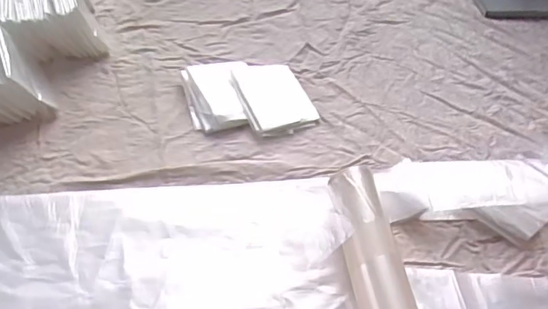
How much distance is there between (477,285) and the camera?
400 mm

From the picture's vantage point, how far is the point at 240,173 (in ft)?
1.518

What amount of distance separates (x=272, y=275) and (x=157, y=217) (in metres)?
0.106

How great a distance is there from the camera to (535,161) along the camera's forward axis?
0.455 m

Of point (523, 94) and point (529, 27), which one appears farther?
point (529, 27)

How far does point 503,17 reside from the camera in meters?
0.667

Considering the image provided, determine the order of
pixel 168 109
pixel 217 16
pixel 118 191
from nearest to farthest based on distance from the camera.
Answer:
pixel 118 191, pixel 168 109, pixel 217 16

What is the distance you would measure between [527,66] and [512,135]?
0.128 meters

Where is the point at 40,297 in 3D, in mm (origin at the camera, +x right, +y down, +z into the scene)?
(-165, 101, 369)

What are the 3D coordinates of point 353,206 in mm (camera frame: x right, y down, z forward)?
(63, 41, 410)

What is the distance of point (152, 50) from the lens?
0.573m

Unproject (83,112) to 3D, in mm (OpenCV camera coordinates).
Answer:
(-183, -40, 500)

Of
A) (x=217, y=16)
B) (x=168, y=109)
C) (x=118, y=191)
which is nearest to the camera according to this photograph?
(x=118, y=191)

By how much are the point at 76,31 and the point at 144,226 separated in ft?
0.767

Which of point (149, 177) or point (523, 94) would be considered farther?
point (523, 94)

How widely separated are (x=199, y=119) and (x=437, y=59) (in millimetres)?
288

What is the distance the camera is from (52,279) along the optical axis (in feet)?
1.243

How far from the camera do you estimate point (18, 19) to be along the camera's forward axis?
50.2 centimetres

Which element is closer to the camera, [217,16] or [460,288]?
[460,288]

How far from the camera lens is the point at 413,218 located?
0.437 meters

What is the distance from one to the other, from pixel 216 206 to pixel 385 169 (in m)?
0.152

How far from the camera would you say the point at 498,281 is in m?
0.405

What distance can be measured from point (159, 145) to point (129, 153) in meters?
0.028
